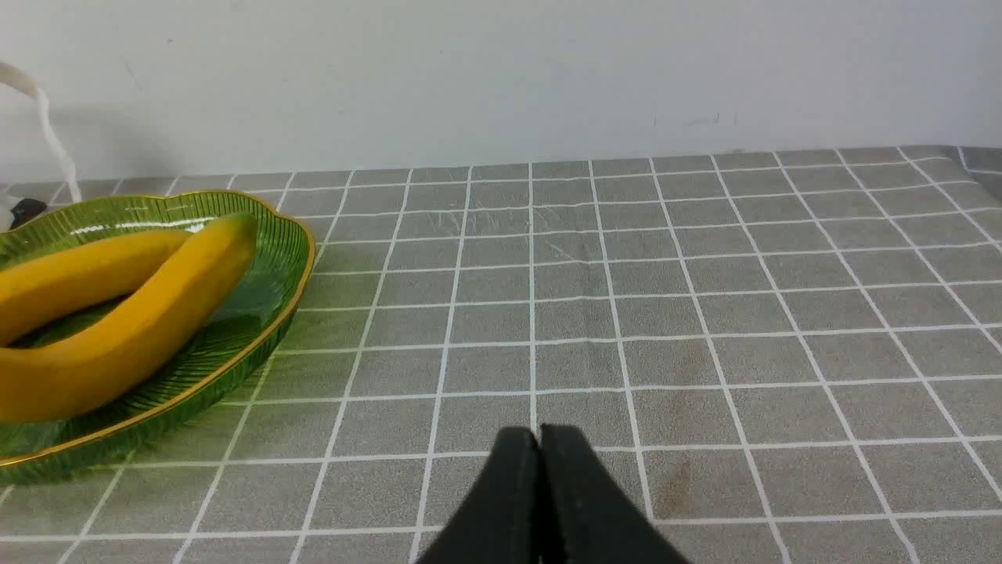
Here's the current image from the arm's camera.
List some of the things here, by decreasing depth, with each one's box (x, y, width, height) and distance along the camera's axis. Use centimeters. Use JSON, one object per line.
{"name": "white cable", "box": [0, 61, 82, 141], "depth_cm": 49.8}
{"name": "green leaf-shaped plate", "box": [0, 191, 315, 292], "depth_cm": 40.4}
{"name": "yellow banana", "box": [0, 230, 189, 116], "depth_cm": 36.0}
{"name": "yellow banana", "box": [0, 214, 256, 208], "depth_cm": 32.3}

